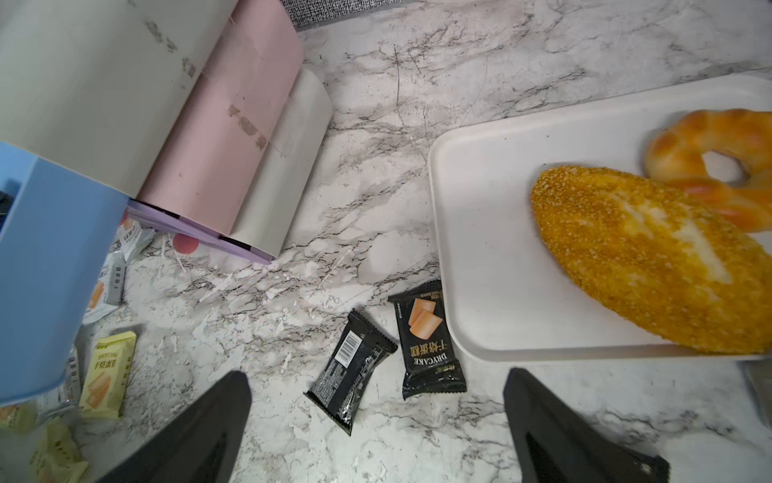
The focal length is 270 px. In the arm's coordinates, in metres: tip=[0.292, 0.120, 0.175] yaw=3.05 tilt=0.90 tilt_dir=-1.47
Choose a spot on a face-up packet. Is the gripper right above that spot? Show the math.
Face-up packet: pixel (430, 346)
Going straight down, the gripper lands at: (418, 373)
Offset right in the image ≈ 0.012 m
Offset up in the image ≈ 0.020 m
Image right, in the arm's axes = (cos(yaw), sin(yaw)) = (cos(3.05), sin(3.05)) = (-0.996, 0.091)
Image up, in the arm's axes = (-sin(yaw), cos(yaw)) = (-0.091, -0.996)
Move = offset right × image right + offset up × image up = 0.012 × (-0.996, 0.091) + 0.020 × (-0.091, -0.996) = (-0.014, -0.019) m
Goal = tip + move = (0.292, 0.120) + (-0.014, -0.019) = (0.278, 0.101) m
Distance to move = √((-0.014)² + (-0.019)²) = 0.024 m
Lined up (within 0.02 m)? 0.024 ≥ 0.02, so no
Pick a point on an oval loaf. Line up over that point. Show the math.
Oval loaf: pixel (651, 259)
Going straight down, the gripper lands at: (418, 373)
Offset right in the image ≈ 0.161 m
Offset up in the image ≈ 0.067 m
Image right, in the arm's axes = (cos(yaw), sin(yaw)) = (cos(3.05), sin(3.05)) = (-0.996, 0.091)
Image up, in the arm's axes = (-sin(yaw), cos(yaw)) = (-0.091, -0.996)
Move = offset right × image right + offset up × image up = 0.161 × (-0.996, 0.091) + 0.067 × (-0.091, -0.996) = (-0.166, -0.052) m
Goal = tip + move = (0.292, 0.120) + (-0.166, -0.052) = (0.126, 0.068) m
Distance to move = √((-0.166)² + (-0.052)²) = 0.174 m
Already lined up (within 0.02 m)? 0.174 ≥ 0.02, so no
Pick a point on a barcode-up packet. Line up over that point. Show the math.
Barcode-up packet: pixel (351, 372)
Going straight down, the gripper lands at: (418, 373)
Offset right in the image ≈ -0.059 m
Offset up in the image ≈ 0.001 m
Image right, in the arm's axes = (cos(yaw), sin(yaw)) = (cos(3.05), sin(3.05)) = (-0.996, 0.091)
Image up, in the arm's axes = (-sin(yaw), cos(yaw)) = (-0.091, -0.996)
Move = offset right × image right + offset up × image up = -0.059 × (-0.996, 0.091) + 0.001 × (-0.091, -0.996) = (0.059, -0.006) m
Goal = tip + move = (0.292, 0.120) + (0.059, -0.006) = (0.351, 0.114) m
Distance to move = √(0.059² + (-0.006)²) = 0.059 m
Already lined up (within 0.02 m)? 0.059 ≥ 0.02, so no
